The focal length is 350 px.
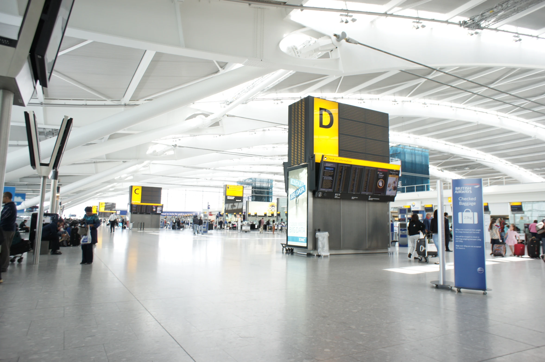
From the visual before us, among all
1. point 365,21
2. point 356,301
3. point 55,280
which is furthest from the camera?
point 365,21

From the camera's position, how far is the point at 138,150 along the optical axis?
27.3 metres

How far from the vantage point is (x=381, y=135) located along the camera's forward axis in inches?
591

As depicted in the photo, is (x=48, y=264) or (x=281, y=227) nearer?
(x=48, y=264)

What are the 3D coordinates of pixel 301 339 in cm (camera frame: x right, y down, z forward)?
(27, 151, 329)

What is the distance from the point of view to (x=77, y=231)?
51.1 feet

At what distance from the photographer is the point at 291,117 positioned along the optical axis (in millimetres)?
14141

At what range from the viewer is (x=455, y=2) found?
472 inches

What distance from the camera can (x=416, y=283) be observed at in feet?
21.6

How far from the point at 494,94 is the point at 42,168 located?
26.0 metres

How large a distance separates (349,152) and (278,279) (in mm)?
8263

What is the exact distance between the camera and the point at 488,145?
35.7m

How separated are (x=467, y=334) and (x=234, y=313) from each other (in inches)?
99.2

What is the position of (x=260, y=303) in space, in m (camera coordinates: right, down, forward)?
(-0.16, 1.67, 4.72)

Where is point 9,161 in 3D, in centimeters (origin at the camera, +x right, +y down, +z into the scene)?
(-1187, -89, 1563)

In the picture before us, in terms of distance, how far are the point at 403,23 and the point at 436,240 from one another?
27.5ft

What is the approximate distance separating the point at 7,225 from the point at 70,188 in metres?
30.9

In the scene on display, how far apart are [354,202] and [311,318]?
10.3 metres

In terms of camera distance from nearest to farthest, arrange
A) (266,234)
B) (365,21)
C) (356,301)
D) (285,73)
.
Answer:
1. (356,301)
2. (365,21)
3. (285,73)
4. (266,234)

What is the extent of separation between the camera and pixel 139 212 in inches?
1710

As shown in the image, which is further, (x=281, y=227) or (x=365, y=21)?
(x=281, y=227)

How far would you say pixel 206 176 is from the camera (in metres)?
61.8

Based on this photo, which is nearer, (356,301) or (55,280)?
(356,301)
